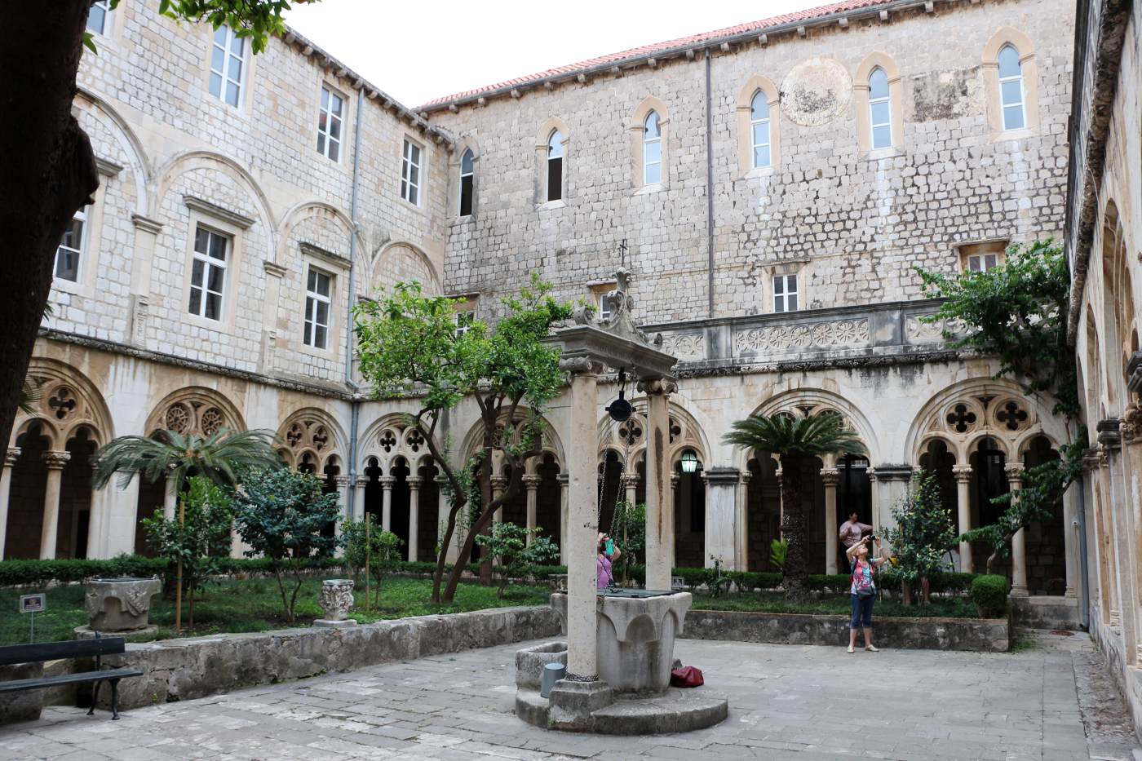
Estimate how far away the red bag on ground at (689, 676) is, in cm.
752.3
